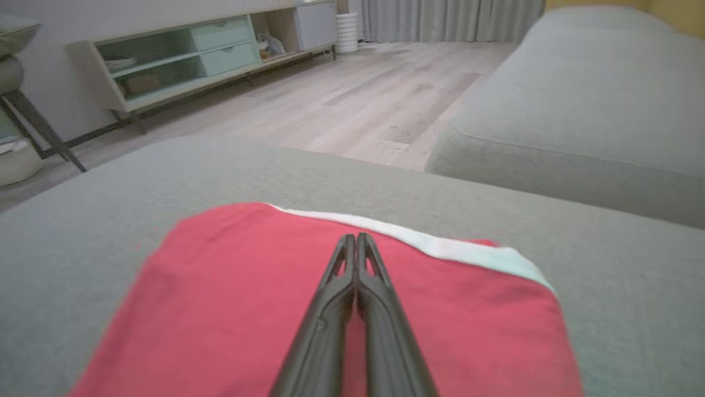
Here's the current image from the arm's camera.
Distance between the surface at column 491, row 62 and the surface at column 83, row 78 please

About 2.71 metres.

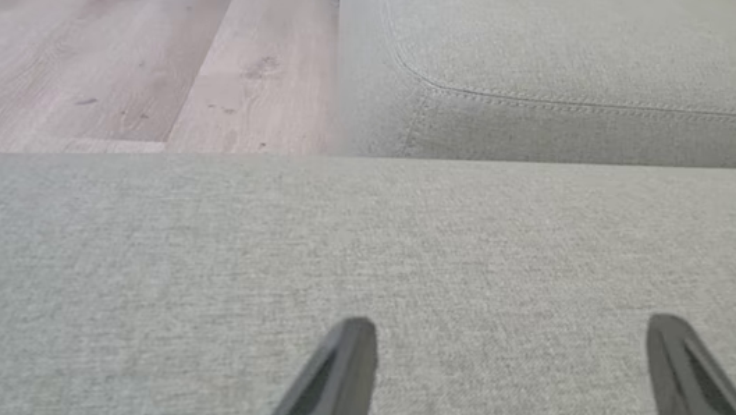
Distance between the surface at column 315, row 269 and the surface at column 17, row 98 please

About 1.19 metres.

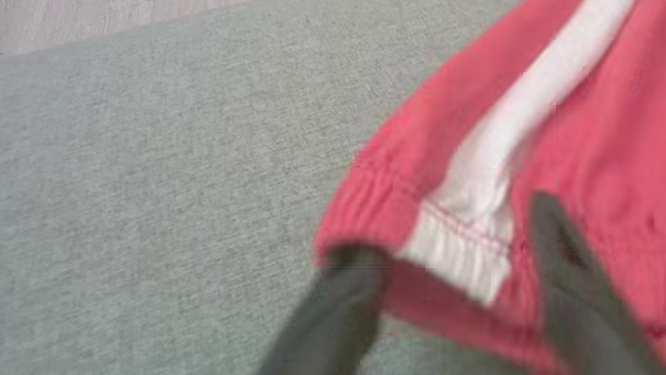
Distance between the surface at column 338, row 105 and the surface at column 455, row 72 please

About 0.06 metres.

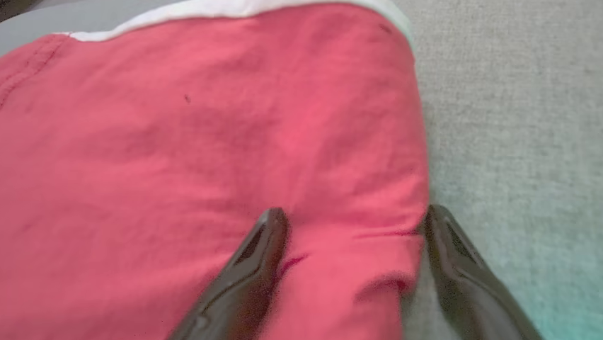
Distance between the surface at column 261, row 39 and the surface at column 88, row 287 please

About 0.09 metres.

